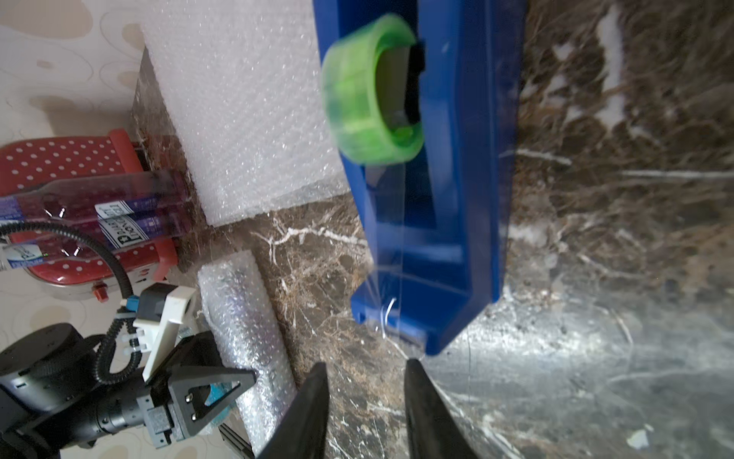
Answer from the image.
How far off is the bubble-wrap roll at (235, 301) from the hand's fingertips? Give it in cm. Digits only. 23.5
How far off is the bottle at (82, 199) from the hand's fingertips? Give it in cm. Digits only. 43.4
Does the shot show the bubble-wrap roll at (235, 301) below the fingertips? no
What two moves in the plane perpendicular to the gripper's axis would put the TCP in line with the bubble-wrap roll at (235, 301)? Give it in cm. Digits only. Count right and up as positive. (-14.3, -10.4)
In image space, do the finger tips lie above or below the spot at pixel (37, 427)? above
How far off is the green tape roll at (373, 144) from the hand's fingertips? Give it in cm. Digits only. 7.7
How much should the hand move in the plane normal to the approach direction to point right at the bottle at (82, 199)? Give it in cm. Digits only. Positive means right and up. (-36.1, -2.7)
